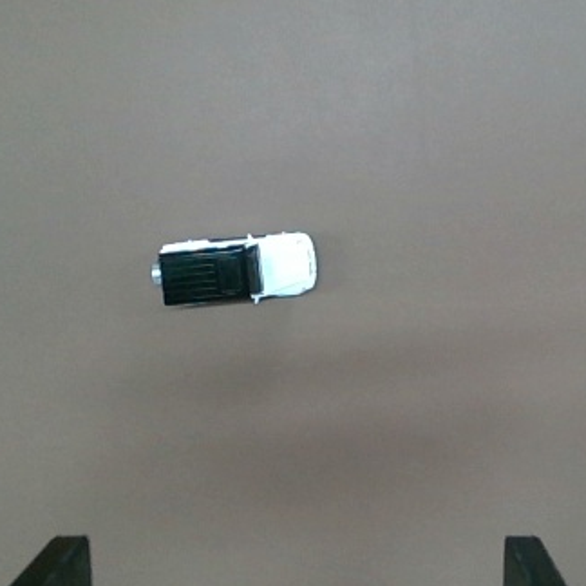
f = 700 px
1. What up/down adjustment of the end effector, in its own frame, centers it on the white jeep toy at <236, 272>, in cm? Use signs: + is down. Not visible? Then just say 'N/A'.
-3.6
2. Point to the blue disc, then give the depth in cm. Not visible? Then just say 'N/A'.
N/A
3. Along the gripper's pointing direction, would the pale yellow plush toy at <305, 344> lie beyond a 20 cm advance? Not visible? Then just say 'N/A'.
N/A
